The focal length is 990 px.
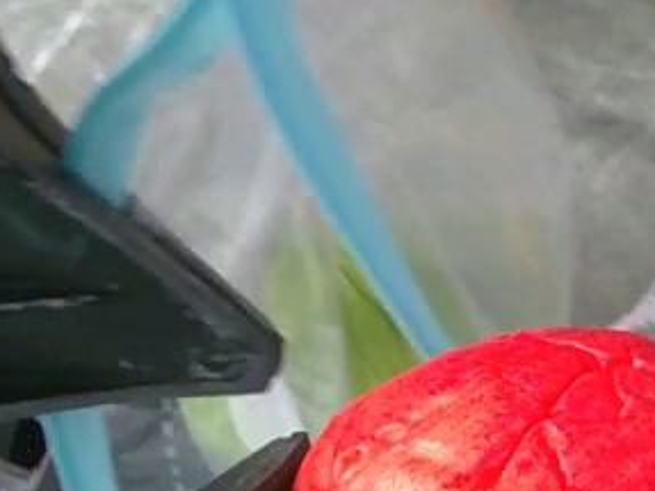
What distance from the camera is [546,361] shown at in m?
0.126

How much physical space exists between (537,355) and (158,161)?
111mm

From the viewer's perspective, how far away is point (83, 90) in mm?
568

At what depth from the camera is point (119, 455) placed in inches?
9.59

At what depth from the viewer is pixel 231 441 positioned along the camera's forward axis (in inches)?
10.10

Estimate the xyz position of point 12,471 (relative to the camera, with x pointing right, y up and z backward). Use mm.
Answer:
(-156, -117, -549)

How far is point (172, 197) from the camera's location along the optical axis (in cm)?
22.1

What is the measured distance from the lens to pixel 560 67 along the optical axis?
1.206 ft

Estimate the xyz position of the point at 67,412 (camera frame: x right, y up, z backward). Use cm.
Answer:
(-5.3, -3.6, -22.6)

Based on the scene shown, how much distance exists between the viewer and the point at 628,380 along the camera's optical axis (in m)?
0.123

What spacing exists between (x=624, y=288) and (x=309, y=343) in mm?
140

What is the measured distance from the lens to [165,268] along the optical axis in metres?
0.221

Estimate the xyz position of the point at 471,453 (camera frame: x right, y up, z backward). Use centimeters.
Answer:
(1.7, -2.4, -11.4)

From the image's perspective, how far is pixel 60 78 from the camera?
582mm
